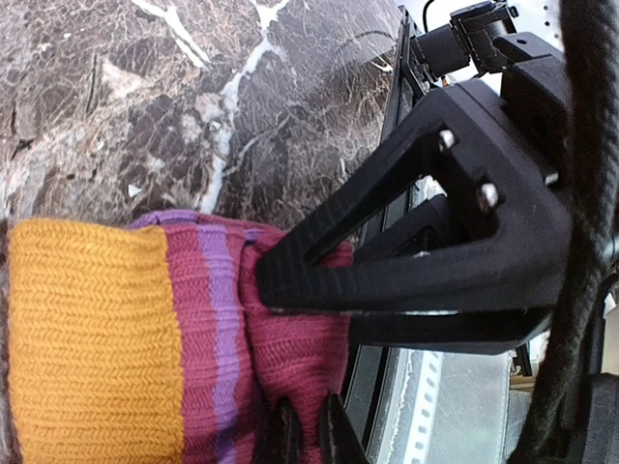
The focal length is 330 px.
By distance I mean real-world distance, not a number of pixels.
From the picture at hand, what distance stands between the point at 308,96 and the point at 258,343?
5.02 inches

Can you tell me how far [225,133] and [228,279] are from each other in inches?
2.27

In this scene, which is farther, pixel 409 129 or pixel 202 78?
pixel 202 78

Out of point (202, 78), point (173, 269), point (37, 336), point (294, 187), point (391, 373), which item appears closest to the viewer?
point (37, 336)

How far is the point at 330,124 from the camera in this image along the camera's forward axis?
0.172 metres

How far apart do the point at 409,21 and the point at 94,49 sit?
51.8 centimetres

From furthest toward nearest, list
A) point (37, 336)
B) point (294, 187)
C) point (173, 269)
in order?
point (294, 187)
point (173, 269)
point (37, 336)

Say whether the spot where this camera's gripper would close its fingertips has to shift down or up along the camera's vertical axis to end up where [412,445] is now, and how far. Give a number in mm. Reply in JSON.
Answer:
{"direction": "down", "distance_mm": 76}

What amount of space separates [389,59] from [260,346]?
1.014 feet

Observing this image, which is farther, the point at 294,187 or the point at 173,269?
the point at 294,187

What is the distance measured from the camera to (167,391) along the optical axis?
6.8 centimetres

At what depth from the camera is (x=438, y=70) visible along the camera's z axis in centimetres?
35.9

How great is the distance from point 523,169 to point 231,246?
0.078 m

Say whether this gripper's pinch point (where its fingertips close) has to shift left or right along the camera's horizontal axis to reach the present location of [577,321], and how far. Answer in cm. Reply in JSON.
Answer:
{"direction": "right", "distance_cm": 5.3}

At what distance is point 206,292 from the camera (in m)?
0.079

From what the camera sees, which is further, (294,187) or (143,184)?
(294,187)

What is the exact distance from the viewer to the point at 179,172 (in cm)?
9.7

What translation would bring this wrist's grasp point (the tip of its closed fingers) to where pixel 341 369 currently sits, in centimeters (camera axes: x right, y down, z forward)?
(1.0, -1.2, 0.0)

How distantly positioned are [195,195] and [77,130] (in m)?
0.042

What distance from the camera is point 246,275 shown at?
86mm

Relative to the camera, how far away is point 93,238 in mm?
63

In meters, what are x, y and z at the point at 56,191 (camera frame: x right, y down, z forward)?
(-0.061, -0.010, 0.067)

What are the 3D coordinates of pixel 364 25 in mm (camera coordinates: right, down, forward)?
(59, -196, 268)

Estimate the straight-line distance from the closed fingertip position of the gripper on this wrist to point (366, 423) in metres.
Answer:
0.071

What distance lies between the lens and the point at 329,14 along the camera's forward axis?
0.697 feet

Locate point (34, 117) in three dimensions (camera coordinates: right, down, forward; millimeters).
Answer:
(-69, -30, 63)

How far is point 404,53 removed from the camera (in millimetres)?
337
